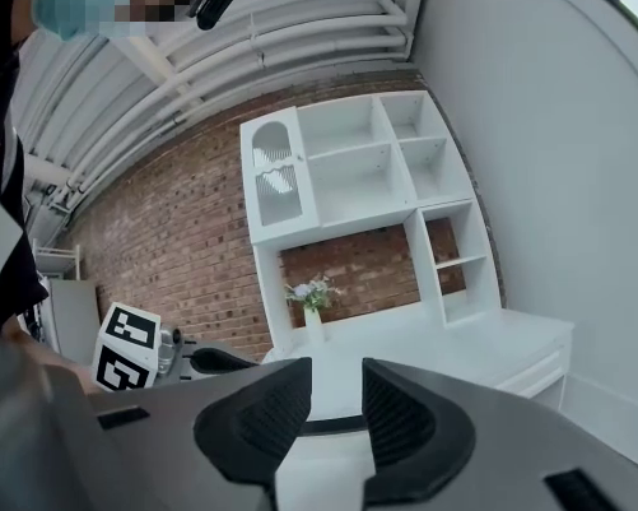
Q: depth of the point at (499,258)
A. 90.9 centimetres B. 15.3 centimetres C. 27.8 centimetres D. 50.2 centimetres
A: A. 90.9 centimetres
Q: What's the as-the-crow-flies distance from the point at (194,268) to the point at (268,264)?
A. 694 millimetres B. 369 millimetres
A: A. 694 millimetres
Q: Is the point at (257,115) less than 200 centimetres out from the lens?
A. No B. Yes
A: B. Yes
